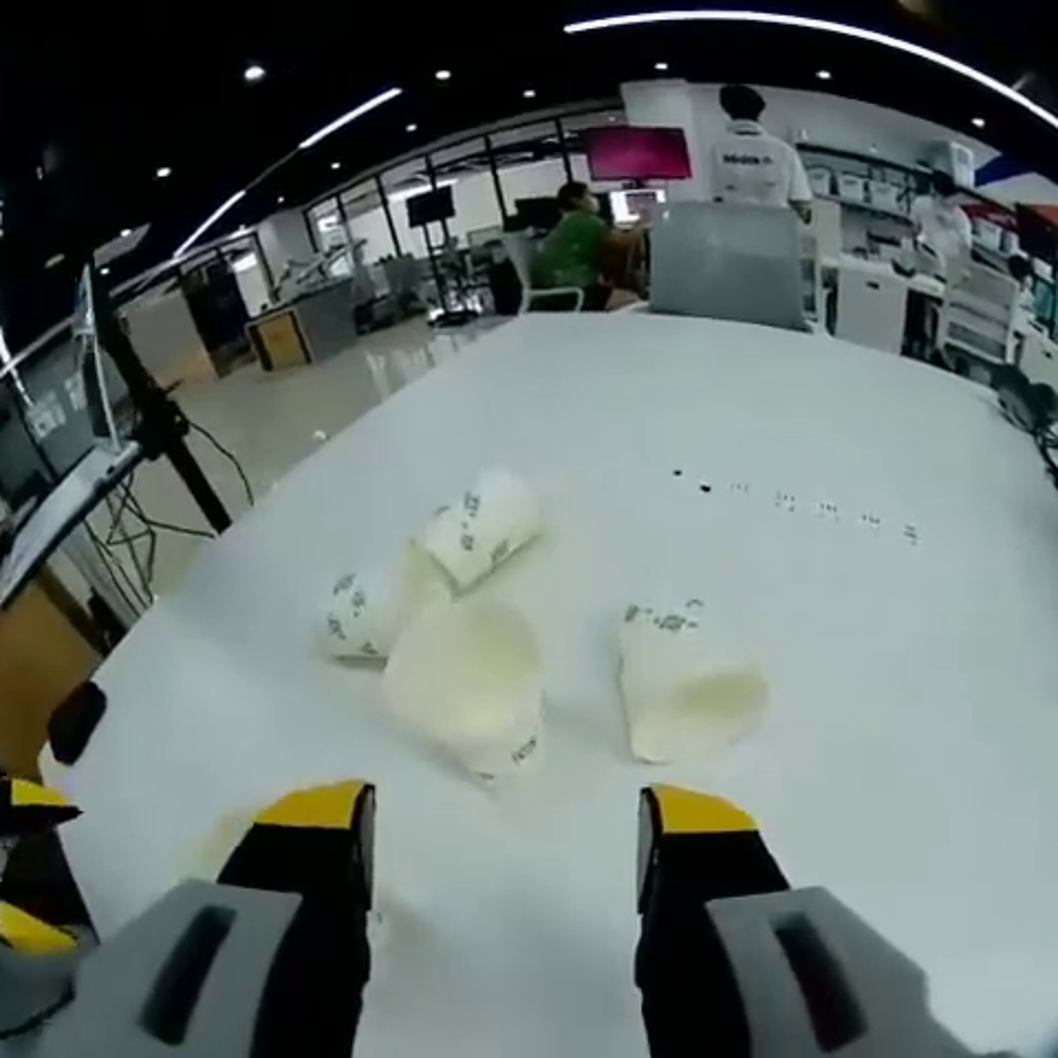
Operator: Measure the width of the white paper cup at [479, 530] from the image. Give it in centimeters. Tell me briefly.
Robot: Close to 5.2cm.
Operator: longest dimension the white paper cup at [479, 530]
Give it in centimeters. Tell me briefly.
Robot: Looks like 8.4cm.
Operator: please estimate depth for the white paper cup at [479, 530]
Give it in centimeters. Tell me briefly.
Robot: Looks like 31.5cm.
